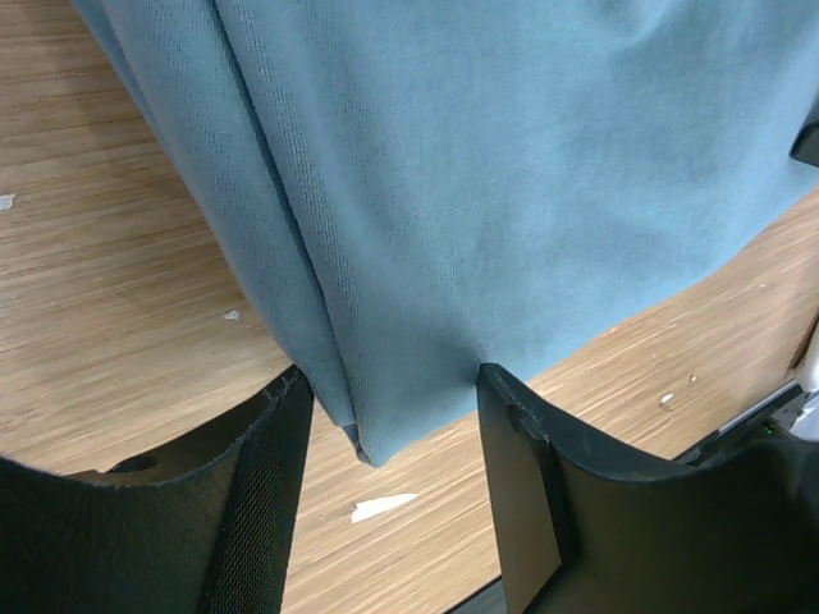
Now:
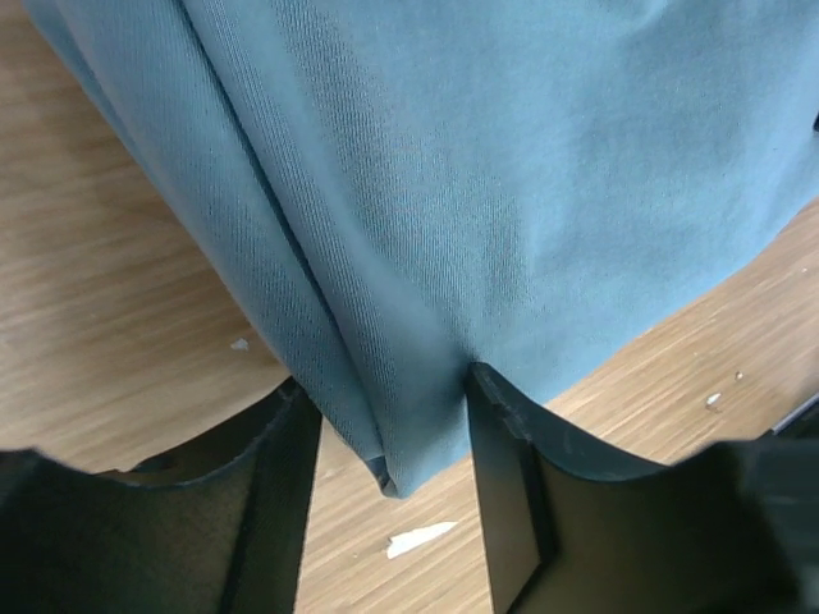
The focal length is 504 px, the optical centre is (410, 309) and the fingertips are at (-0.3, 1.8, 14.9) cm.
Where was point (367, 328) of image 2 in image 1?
[353, 306]
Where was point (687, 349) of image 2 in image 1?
[647, 350]
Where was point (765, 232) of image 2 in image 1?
[734, 245]
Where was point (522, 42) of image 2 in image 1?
[522, 50]
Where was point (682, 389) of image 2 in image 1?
[639, 387]
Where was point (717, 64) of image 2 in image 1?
[698, 86]
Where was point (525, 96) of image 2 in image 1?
[521, 100]
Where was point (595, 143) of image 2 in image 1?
[583, 149]
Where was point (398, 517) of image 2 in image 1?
[365, 485]
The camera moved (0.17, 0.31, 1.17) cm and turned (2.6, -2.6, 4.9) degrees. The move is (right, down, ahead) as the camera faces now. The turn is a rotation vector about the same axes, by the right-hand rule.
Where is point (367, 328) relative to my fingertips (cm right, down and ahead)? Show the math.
Same point in image 1: (353, 306)
Lens distortion: small, but the point shifts too little to triangulate reliably
Depth by eye ≈ 12.3 cm
Right of the camera = (x - centre x) × depth / focal length = (367 - 410) × 12.3 / 504 = -1.0 cm
Down from the camera = (y - centre y) × depth / focal length = (328 - 309) × 12.3 / 504 = 0.5 cm
Offset = (right, down, depth) - fingertips = (-1.0, 0.5, 12.3) - (-0.3, 1.8, 14.9) = (-0.7, -1.3, -2.6) cm
Between the fingers? no
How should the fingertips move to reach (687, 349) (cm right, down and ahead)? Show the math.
Same point in image 1: (647, 350)
Lens distortion: small
With the camera's turn undone = (647, 350) rotated by (-2.6, 2.6, -4.9) degrees = (680, 352)
Shift in x = 680 - 687 = -7 px, too small to triangulate
Depth by eye ≈ 28.4 cm
Right of the camera ≈ 15.8 cm
Down from the camera ≈ 2.3 cm
Offset = (right, down, depth) - fingertips = (15.8, 2.3, 28.4) - (-0.3, 1.8, 14.9) = (16.1, 0.5, 13.5) cm
Between the fingers? no
